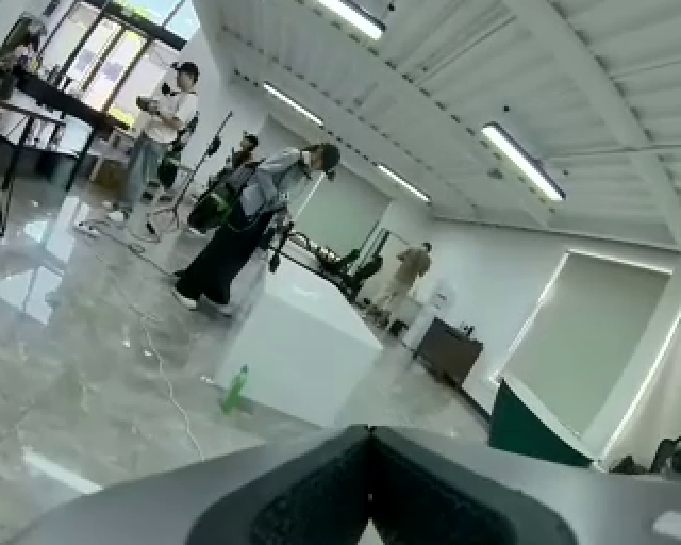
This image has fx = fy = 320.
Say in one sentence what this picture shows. A tilted view of a bright indoor room where several people are standing around with equipment, seen from above a dark gripper.
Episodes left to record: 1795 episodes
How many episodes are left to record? There are 1795 episodes left to record.
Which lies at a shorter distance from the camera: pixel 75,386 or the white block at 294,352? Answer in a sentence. Pixel 75,386 is closest.
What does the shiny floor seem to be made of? It looks like polished stone or glossy tile.
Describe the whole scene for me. The camera is tilted and looks across a large room with white walls, a pale beamed ceiling and long bright lights. A few people, some wearing dark caps, stand around a big white box-shaped stand and other equipment. Cables run across the glossy floor, and two dark gripper pads show at the bottom edge.
